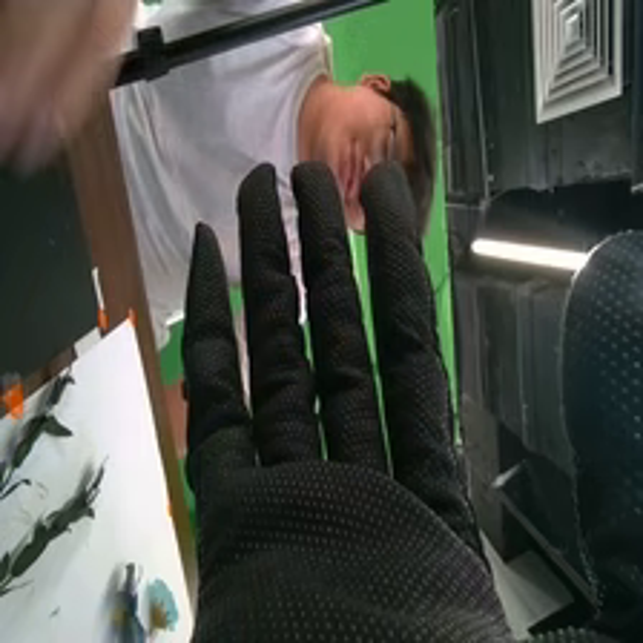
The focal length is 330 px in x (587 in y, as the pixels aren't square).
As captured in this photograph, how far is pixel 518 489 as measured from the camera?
8.811 feet

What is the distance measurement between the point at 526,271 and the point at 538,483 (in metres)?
1.017

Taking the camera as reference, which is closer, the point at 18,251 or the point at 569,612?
the point at 18,251

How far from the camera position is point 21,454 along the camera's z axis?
209mm

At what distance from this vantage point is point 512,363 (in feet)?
7.364

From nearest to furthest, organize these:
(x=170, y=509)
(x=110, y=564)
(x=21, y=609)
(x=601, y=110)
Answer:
(x=21, y=609) < (x=110, y=564) < (x=170, y=509) < (x=601, y=110)

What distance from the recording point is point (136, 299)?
412 millimetres

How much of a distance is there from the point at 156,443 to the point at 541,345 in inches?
88.46

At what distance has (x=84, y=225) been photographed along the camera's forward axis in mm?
317

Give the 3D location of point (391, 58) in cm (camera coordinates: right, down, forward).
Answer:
(27.0, -58.8, 129.5)

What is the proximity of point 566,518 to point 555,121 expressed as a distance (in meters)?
1.578

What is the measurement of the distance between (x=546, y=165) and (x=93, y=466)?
2225 mm

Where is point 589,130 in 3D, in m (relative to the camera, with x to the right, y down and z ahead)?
(1.338, -0.536, 1.620)

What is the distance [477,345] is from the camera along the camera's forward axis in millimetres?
2533

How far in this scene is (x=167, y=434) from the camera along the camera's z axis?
44.9 cm

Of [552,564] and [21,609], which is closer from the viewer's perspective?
[21,609]

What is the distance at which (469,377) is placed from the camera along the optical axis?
2.682 m
